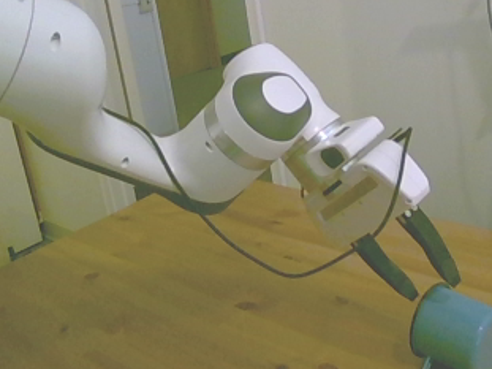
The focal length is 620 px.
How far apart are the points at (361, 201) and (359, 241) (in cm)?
8.0
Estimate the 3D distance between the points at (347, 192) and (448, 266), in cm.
13.7
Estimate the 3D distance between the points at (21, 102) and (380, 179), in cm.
35.8
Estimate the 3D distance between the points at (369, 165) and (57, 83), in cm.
31.9
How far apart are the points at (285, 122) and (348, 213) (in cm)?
16.5
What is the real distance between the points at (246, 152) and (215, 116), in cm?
4.9
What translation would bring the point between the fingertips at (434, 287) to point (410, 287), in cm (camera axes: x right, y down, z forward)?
-2.1, 1.0, 3.4
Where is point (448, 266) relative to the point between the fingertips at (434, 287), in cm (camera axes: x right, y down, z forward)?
0.7, -3.4, -3.9
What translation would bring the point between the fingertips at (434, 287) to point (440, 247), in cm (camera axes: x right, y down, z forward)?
-0.1, -5.4, -3.7
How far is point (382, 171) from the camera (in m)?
0.645
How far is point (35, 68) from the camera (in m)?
0.473
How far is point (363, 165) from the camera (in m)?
0.656
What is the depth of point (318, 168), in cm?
69.4
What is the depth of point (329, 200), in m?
0.753
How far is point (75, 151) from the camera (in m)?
0.574
